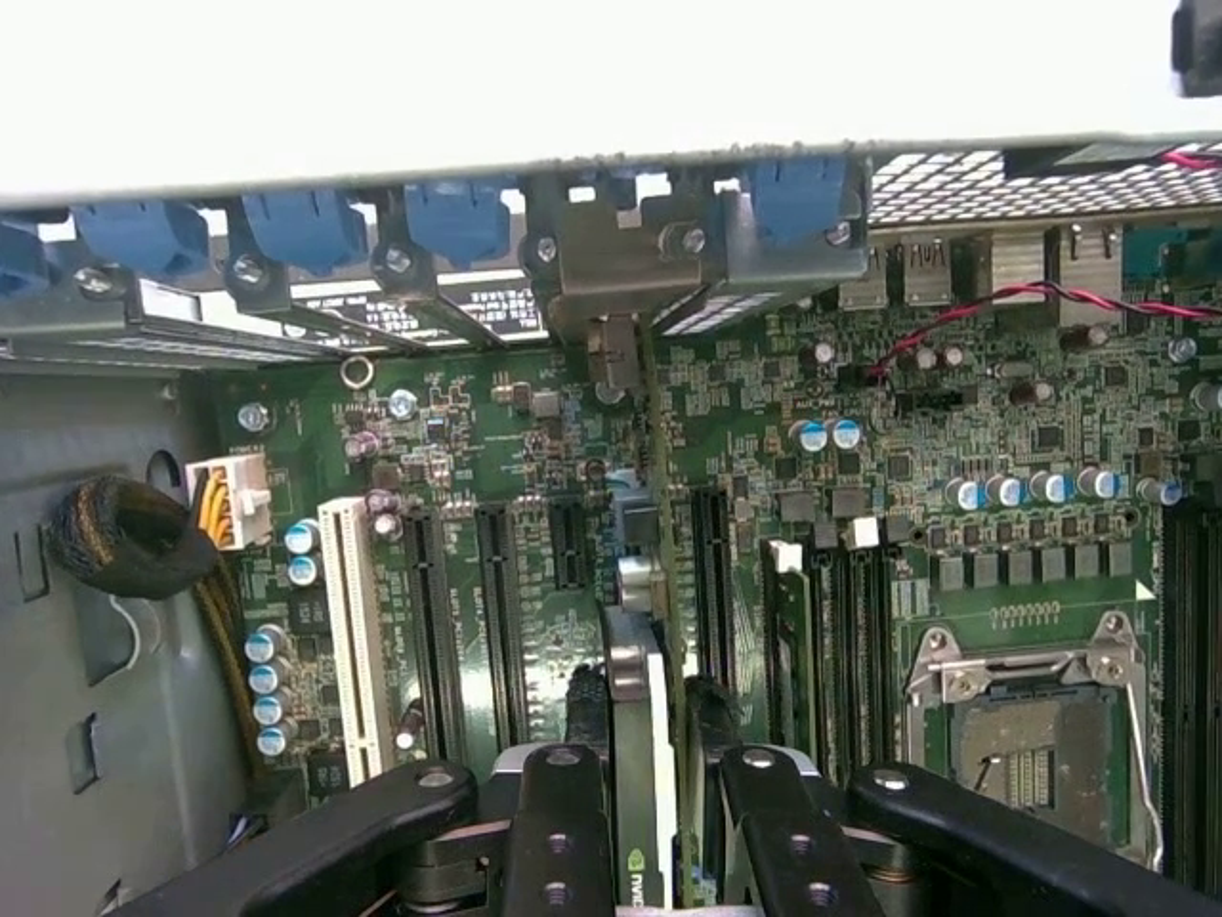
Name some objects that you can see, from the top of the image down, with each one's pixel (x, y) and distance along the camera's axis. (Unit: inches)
- blue plastic clip: [793, 199]; 3.7 in
- blue plastic clip: [466, 222]; 3.6 in
- blue plastic clip: [314, 232]; 3.6 in
- blue plastic clip: [159, 239]; 3.6 in
- blue plastic clip: [1144, 249]; 8.3 in
- white power connector: [245, 476]; 7.8 in
- black cable bundle: [121, 537]; 6.0 in
- green motherboard: [953, 560]; 8.6 in
- metal CPU socket: [1058, 736]; 9.0 in

